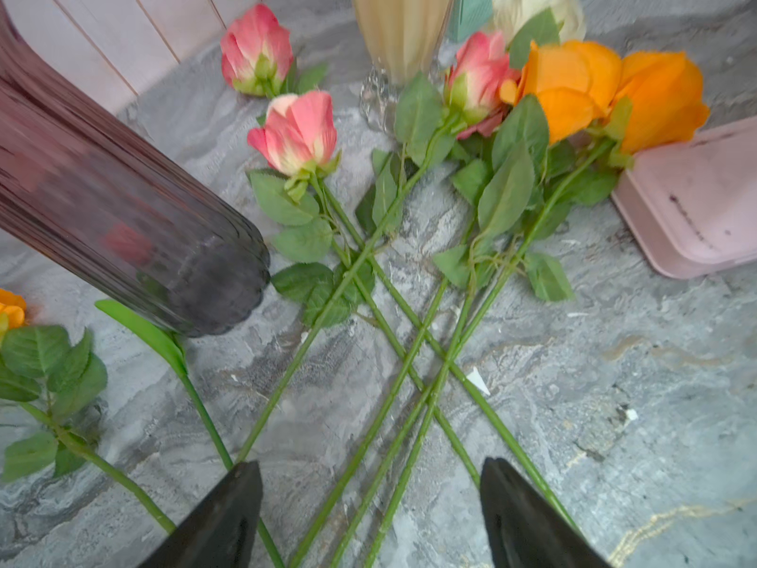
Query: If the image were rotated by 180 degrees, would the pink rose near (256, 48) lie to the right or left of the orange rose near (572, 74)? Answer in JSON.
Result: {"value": "right"}
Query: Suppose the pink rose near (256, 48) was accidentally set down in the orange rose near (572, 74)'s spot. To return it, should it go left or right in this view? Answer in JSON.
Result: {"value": "left"}
